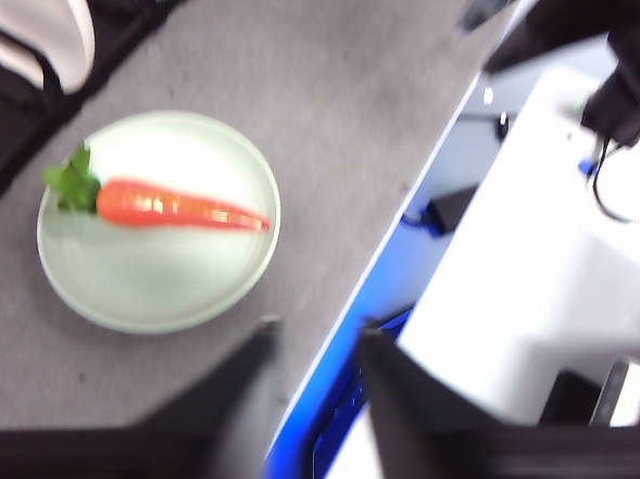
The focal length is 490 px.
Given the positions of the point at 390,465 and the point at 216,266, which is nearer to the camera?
the point at 390,465

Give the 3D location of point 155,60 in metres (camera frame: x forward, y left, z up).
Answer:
(0.503, 0.167, 0.183)

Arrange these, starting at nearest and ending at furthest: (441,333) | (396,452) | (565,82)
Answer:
(396,452)
(441,333)
(565,82)

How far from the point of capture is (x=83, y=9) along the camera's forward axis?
0.374 m

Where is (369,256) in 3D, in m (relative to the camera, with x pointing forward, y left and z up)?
(0.440, -0.045, -0.016)

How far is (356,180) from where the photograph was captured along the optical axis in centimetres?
46.7

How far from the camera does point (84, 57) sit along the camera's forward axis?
40.8 centimetres

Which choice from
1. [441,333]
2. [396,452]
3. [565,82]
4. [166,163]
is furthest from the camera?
[565,82]

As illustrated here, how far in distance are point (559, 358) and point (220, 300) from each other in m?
0.286

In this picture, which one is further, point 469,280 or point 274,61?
point 274,61

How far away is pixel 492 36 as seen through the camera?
0.534 m

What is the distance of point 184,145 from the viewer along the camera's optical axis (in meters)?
0.458

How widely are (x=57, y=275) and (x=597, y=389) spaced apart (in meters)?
0.446

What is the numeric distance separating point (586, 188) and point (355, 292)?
0.793ft

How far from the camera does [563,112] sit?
19.46 inches

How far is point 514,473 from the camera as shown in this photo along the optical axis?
0.052 m

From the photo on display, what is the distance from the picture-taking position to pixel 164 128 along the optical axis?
454 mm

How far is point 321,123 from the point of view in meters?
0.487

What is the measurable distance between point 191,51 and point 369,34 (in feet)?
0.619

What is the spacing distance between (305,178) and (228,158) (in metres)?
0.074

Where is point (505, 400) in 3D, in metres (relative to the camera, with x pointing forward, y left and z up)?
(0.401, -0.149, -0.129)

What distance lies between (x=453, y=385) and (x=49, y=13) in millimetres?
453
